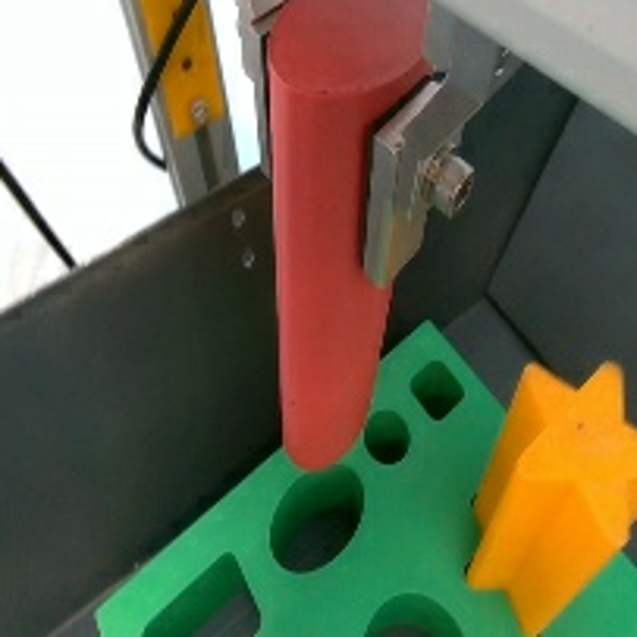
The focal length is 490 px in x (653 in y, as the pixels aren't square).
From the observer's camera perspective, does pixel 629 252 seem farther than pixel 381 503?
Yes

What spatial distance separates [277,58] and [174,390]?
0.192m

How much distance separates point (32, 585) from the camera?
0.897 ft

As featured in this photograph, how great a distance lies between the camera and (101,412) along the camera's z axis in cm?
25.8

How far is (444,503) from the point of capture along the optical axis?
0.875 ft

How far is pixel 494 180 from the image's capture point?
0.343m

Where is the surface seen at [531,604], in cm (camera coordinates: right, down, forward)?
(9.5, 9.5, 22.0)

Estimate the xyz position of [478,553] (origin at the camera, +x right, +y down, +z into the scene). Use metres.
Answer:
(0.073, 0.080, 0.225)

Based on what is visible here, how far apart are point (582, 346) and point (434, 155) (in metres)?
0.274

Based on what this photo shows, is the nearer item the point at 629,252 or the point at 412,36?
the point at 412,36

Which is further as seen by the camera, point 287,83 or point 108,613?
point 108,613

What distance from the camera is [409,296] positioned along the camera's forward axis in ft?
1.139

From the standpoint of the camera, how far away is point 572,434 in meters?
0.173

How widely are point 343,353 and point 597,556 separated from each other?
0.099 m

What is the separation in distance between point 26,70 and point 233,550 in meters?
0.253

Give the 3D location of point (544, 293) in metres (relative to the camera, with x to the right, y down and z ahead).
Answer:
(0.166, -0.014, 0.358)

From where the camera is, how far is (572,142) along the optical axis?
0.346 m

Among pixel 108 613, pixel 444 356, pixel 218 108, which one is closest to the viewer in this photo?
pixel 108 613

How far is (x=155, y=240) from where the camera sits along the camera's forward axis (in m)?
0.241

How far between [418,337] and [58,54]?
0.270 metres

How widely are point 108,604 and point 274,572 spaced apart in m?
0.085

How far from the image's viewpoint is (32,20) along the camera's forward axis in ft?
0.958

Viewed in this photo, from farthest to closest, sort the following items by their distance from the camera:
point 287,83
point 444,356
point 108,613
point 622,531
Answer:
point 444,356
point 108,613
point 622,531
point 287,83
